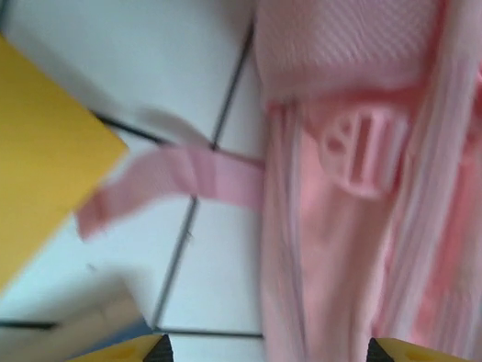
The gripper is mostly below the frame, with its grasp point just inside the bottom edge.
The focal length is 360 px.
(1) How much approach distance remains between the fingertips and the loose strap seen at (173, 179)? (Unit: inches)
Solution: 4.2 in
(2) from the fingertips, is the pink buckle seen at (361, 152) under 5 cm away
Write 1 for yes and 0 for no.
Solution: 0
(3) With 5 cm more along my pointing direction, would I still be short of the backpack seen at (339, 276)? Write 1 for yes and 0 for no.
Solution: 1
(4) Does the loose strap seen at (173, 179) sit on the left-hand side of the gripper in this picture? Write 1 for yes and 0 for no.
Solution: 1
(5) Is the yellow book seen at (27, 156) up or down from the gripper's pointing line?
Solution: up
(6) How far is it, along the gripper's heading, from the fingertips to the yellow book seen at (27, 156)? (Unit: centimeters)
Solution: 6.3 cm
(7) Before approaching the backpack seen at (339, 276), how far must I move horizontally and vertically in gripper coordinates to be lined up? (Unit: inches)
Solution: 1.3 in right, 1.0 in down
